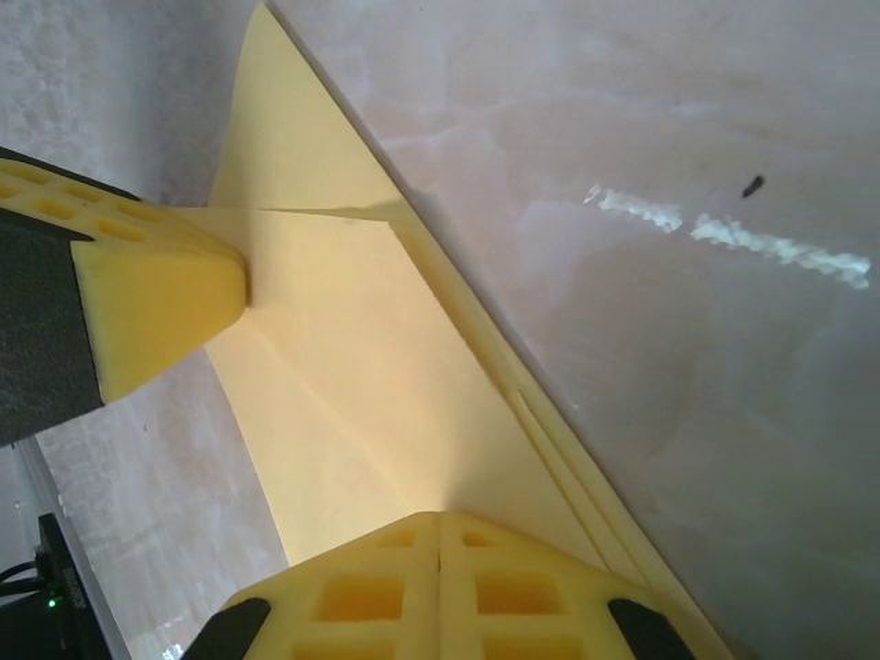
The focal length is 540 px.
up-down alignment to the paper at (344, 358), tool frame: up 2.0cm
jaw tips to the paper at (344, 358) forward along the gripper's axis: 2.9cm
